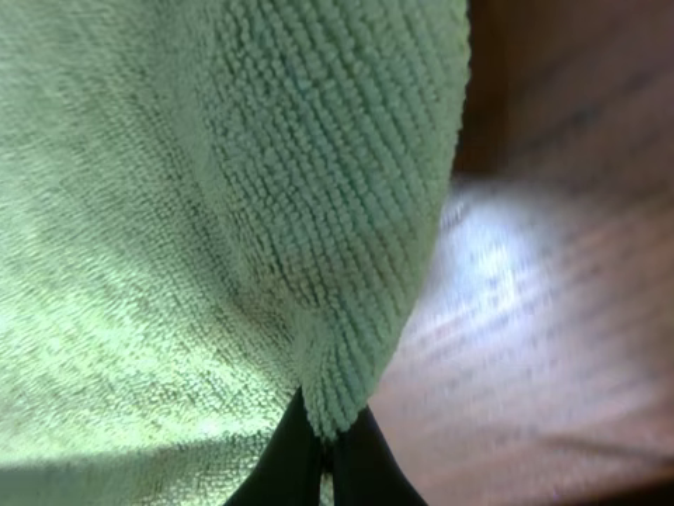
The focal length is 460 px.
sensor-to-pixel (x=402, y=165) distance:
2.8 inches
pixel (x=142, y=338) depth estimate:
4.2 inches
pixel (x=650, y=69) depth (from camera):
2.7 inches
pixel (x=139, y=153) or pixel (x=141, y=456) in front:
pixel (x=139, y=153)
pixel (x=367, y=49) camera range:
2.4 inches
